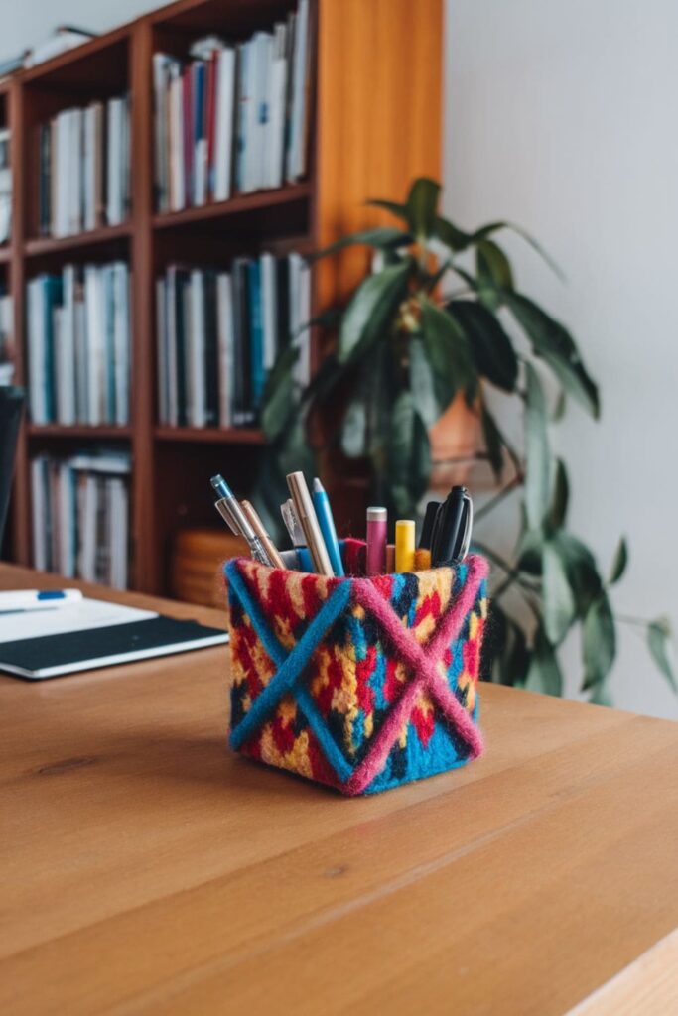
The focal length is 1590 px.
Question: What's the minimum gripper opening that fits around the silver pen at 238,519? I need it in mm. Return JSON.
Answer: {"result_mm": 10}

Question: Looking at the pen at 309,523, how wide is it? I need it in mm. Return JSON.
Answer: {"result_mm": 8}

